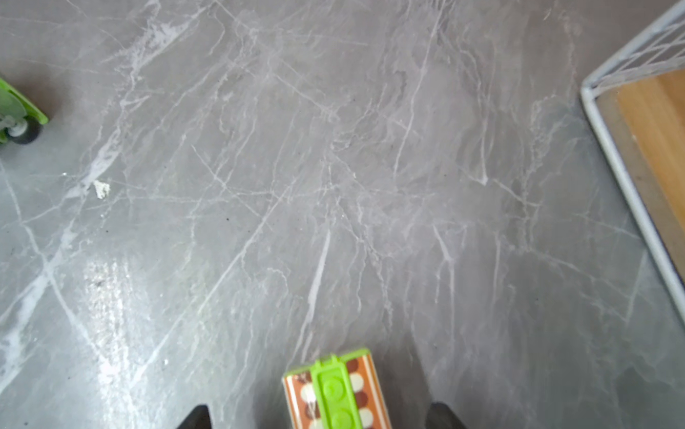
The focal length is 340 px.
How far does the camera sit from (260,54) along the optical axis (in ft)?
0.501

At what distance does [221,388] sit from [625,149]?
174 millimetres

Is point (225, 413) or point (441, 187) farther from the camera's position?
point (441, 187)

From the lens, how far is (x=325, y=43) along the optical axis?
157 mm

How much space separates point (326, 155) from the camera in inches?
5.60

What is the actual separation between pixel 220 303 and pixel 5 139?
10.9 cm

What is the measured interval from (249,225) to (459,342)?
3.46 inches

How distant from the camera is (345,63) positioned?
15.5cm

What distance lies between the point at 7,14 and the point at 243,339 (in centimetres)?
17.4

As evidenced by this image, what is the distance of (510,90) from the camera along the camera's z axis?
15.8cm

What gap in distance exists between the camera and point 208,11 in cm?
15.6

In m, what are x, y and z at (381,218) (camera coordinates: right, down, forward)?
(0.015, 0.002, 0.137)

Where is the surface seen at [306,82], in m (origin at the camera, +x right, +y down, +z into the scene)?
(-0.016, -0.053, 0.151)

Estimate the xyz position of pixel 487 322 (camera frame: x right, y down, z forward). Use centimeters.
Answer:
(5.3, 3.7, 13.0)

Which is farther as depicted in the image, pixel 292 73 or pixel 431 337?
pixel 292 73

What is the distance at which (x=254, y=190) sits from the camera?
0.445ft

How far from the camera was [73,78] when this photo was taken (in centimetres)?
14.2

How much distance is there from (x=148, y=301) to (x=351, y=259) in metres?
0.076

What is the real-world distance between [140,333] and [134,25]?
4.94 inches

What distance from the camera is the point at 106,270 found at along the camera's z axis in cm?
12.3
